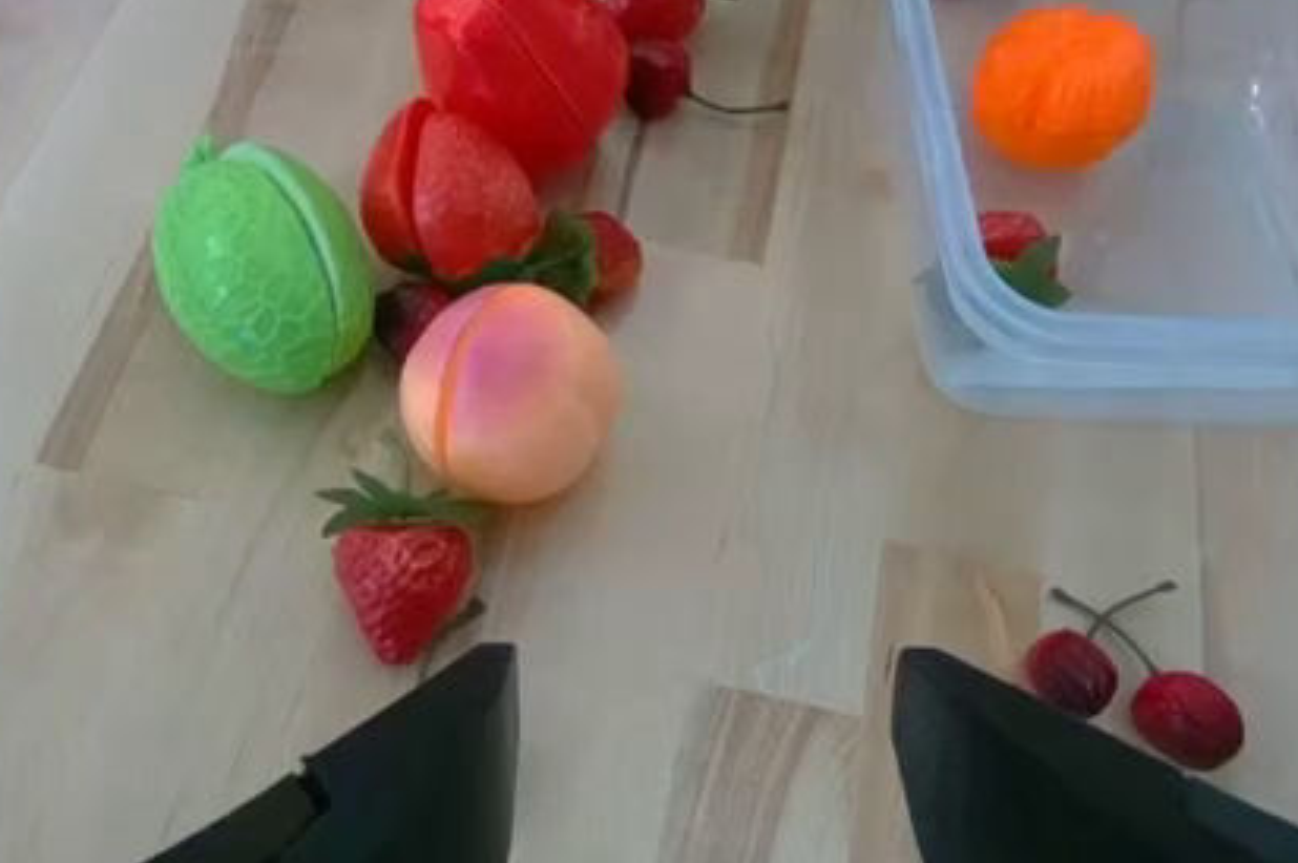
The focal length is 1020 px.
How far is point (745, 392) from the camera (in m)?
0.287
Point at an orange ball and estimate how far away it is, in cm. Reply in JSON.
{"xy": [1066, 64], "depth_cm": 29.2}
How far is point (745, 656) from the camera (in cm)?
25.6
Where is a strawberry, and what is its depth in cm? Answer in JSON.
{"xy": [401, 537], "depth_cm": 23.4}
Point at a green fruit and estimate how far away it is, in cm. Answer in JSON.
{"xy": [263, 262], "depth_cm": 24.3}
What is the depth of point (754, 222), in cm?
31.2
